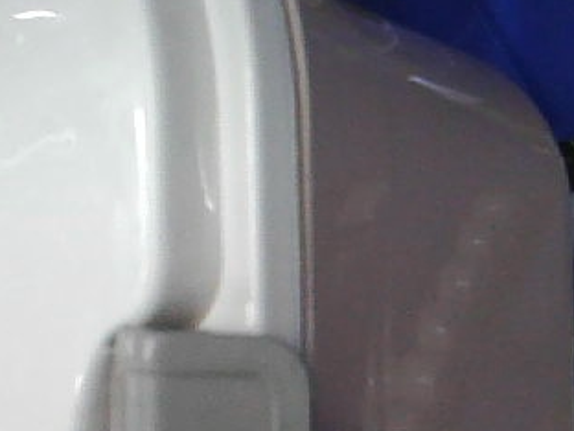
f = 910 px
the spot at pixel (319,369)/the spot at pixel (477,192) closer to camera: the spot at pixel (319,369)
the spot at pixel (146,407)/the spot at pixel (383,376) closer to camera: the spot at pixel (146,407)
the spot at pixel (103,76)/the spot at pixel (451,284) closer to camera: the spot at pixel (103,76)
